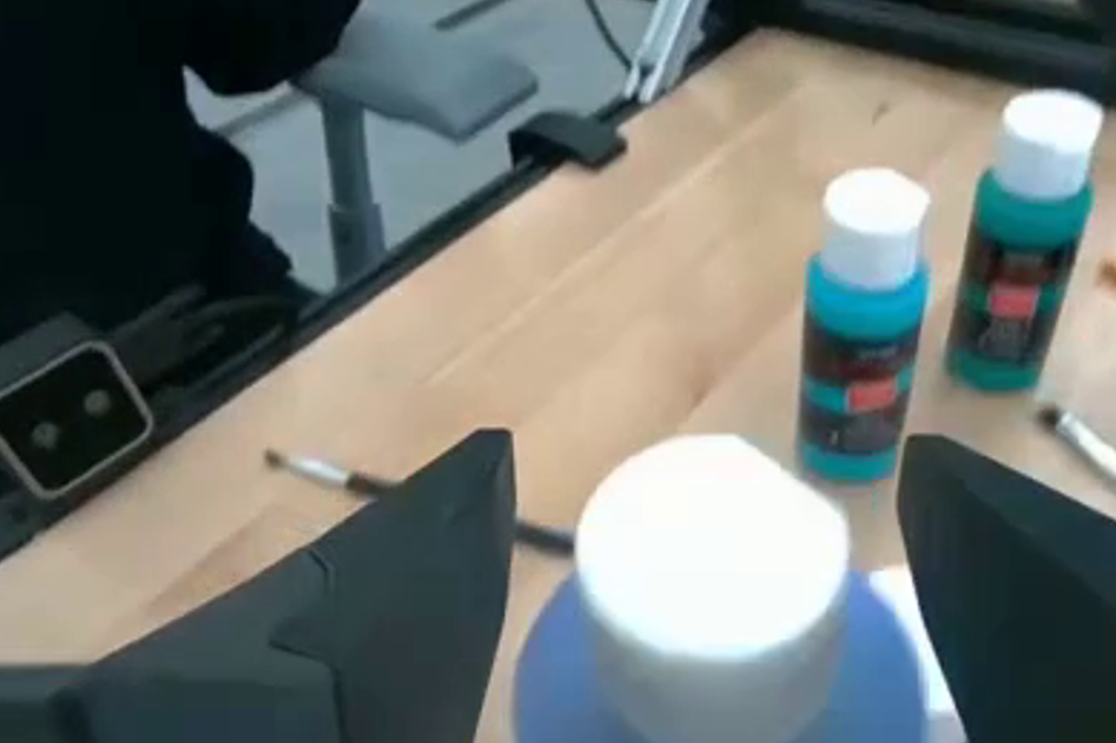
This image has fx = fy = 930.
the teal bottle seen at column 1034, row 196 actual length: 101mm
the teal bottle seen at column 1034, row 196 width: 32mm
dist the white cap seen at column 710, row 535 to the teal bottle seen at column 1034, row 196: 222mm
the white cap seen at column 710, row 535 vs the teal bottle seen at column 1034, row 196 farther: the teal bottle
